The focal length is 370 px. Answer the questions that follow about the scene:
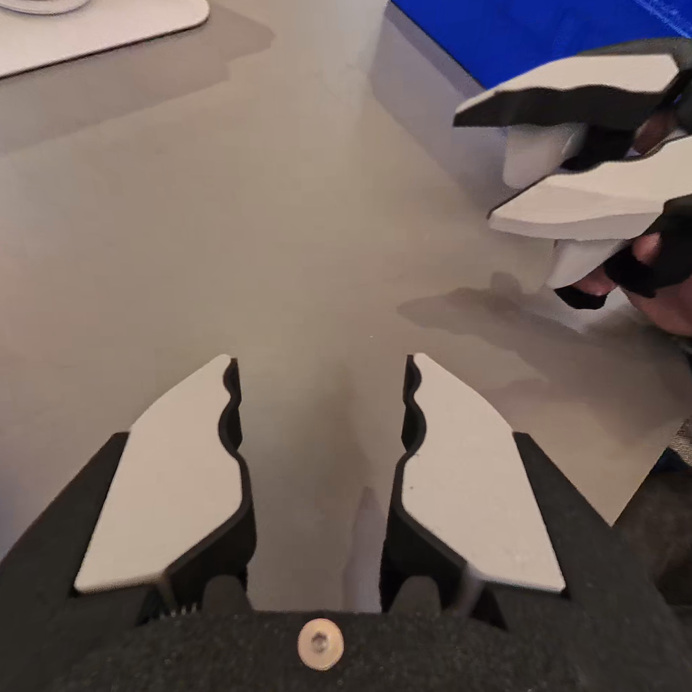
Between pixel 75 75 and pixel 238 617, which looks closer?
pixel 238 617

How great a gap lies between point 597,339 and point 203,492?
29.9 cm

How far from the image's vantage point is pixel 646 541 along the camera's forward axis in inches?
11.05

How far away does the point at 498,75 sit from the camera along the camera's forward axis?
14.80 inches

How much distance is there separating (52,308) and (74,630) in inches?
8.35

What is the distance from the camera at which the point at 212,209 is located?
0.261m

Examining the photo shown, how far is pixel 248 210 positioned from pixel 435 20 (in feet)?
0.962

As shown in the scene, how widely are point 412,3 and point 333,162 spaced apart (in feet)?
0.745

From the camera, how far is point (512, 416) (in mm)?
239

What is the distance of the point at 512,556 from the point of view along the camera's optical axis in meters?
0.061

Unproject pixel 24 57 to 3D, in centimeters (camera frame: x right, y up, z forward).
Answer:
(-23.2, 20.4, 28.0)

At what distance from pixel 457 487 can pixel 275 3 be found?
18.49 inches

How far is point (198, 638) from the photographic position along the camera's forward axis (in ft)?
0.146

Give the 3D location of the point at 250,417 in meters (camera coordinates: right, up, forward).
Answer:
(-0.054, -0.042, 0.203)

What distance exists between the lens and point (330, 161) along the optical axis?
306mm

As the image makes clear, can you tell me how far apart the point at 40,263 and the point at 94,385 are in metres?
0.086

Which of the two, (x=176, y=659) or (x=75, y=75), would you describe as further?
(x=75, y=75)

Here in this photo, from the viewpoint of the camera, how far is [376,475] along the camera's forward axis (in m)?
0.203

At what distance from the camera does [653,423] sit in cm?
25.9

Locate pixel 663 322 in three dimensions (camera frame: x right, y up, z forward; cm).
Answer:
(19.9, 1.2, 25.0)
